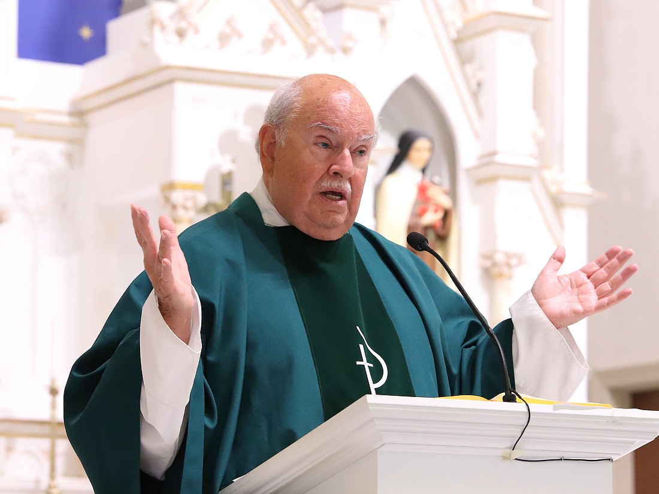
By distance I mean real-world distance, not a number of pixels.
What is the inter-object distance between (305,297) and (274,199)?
36 cm

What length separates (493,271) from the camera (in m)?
19.4

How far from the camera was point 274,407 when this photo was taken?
6.60 m

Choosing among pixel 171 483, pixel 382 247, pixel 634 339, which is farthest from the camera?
pixel 634 339

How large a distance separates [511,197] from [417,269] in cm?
1148

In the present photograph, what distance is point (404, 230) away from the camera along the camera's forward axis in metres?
18.7

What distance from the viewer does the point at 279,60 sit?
1612cm

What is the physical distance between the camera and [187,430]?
611 centimetres

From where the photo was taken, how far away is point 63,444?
621 inches

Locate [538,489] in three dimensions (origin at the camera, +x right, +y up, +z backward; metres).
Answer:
(0.44, -0.51, -5.26)

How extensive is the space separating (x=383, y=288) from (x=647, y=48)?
53.5 ft

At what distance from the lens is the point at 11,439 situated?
15.5 m

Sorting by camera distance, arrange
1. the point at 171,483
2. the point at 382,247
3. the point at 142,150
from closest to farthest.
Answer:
1. the point at 171,483
2. the point at 382,247
3. the point at 142,150

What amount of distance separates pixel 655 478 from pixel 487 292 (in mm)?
4534

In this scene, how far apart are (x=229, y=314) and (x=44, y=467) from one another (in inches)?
359

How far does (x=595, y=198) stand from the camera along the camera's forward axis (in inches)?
834

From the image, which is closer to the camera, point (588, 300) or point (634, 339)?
point (588, 300)

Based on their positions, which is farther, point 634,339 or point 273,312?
point 634,339

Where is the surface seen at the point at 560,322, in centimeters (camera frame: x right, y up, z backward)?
(66, -21, -712)

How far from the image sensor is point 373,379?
719 cm

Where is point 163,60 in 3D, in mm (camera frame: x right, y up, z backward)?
(-1029, 1153, -15477)

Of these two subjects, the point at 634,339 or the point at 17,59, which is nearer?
the point at 17,59

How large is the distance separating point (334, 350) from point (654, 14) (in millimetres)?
17047
